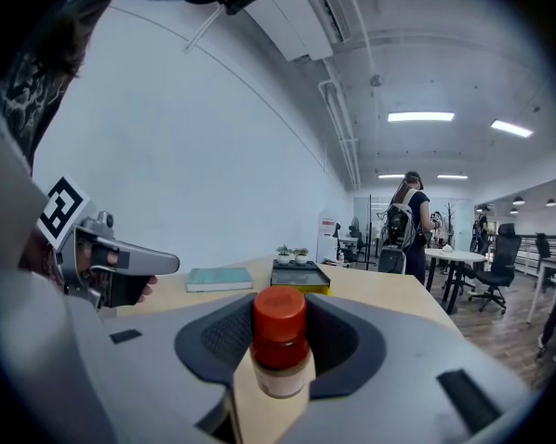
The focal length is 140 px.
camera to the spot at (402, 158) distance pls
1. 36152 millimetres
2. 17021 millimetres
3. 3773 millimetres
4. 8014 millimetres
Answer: 3
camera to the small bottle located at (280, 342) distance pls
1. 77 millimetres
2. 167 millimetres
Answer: 1
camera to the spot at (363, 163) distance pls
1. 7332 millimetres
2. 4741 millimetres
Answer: 2
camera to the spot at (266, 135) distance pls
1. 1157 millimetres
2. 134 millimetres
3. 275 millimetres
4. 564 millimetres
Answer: 1
